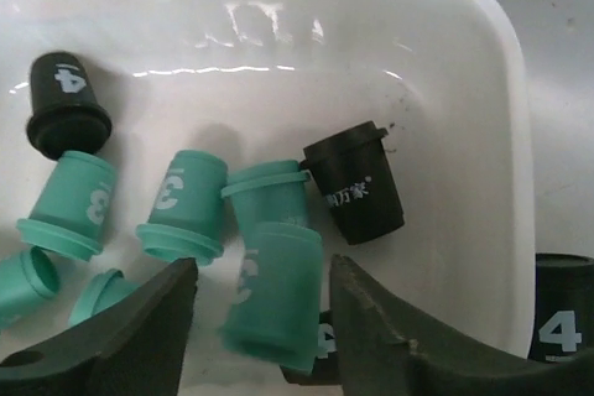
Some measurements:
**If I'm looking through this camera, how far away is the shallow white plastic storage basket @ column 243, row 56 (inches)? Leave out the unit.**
8.6

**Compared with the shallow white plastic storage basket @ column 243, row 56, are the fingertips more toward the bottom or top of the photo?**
bottom

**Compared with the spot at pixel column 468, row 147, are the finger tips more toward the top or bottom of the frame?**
bottom

